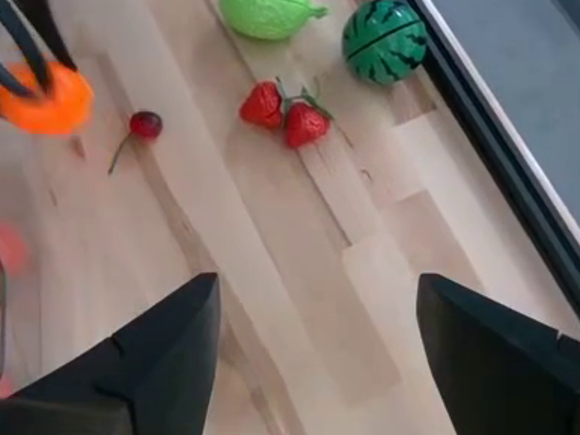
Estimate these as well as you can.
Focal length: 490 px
Which sideways direction is toward the dark green melon for the gripper, left or right? Answer: Right.
Say right or left: where is the cherry relative to the gripper jaws in the photo? Answer: Left.
Down or up in the picture: which way must the cherry go to end up at the dark green melon? Answer: Up.
Moving 0.59 meters along the pointing direction, do the gripper's fingertips undershoot the cherry? Yes or no? Answer: No.
Would the fingertips end up short of the dark green melon if the gripper moved forward exactly 0.49 meters? Yes or no? Answer: No.
